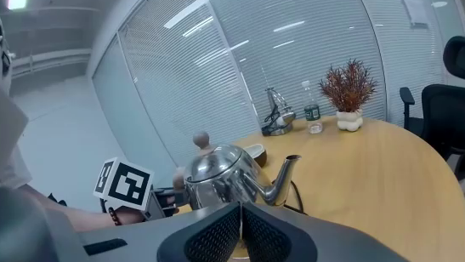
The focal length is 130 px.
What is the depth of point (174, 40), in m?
0.853
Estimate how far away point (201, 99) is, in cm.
101.1
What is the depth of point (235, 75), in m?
0.883
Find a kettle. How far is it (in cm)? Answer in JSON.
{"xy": [224, 174], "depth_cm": 15.7}
